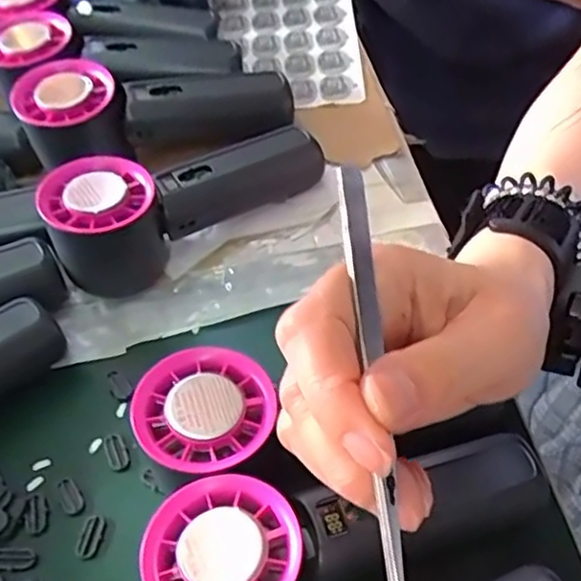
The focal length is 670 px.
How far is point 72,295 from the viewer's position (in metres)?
0.380

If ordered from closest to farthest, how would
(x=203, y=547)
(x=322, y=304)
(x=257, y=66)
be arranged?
(x=322, y=304)
(x=203, y=547)
(x=257, y=66)

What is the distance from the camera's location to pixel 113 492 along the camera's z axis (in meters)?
0.305

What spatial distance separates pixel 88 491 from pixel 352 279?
0.192 metres

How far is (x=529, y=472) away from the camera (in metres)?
0.258

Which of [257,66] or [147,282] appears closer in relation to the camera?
[147,282]

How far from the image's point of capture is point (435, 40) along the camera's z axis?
637 millimetres

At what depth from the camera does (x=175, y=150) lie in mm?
437

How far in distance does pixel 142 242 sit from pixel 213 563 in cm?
20.3

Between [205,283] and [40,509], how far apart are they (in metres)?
0.145

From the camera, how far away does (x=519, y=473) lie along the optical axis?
0.258 meters

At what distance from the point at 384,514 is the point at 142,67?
357 mm

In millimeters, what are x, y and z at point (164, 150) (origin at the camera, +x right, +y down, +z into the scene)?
(-78, -85, 434)

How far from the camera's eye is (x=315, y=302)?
0.564 ft

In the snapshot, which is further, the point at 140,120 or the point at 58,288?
the point at 140,120

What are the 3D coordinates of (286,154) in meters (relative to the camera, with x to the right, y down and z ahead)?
(-0.002, -0.076, 0.392)

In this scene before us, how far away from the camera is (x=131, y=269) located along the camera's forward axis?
37.9cm

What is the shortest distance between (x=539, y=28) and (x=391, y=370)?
514mm

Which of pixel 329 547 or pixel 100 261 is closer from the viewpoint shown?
pixel 329 547

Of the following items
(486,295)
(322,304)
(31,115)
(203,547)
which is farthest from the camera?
(31,115)

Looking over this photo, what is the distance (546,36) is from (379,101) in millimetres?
215

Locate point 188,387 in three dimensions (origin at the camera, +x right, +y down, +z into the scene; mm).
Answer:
(-42, 40, 272)

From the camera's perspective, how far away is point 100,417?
1.090ft
